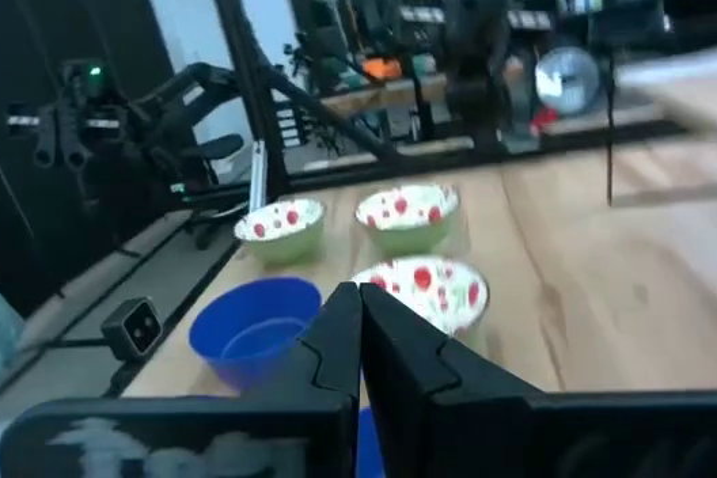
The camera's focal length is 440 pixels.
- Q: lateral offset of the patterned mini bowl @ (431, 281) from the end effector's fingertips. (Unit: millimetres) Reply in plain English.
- To line the gripper up with the patterned mini bowl @ (431, 281), it needs to move 81 millimetres to the right.
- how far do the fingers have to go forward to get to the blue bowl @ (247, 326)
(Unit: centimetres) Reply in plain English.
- The approach-axis offset between the TCP and the blue bowl @ (247, 326) is 28.4 centimetres.
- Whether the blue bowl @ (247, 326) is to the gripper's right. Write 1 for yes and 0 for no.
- 0
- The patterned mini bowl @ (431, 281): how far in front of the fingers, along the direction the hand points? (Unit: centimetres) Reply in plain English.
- Along the tool axis, the patterned mini bowl @ (431, 281) sits beyond the tool tip by 25.1 centimetres.
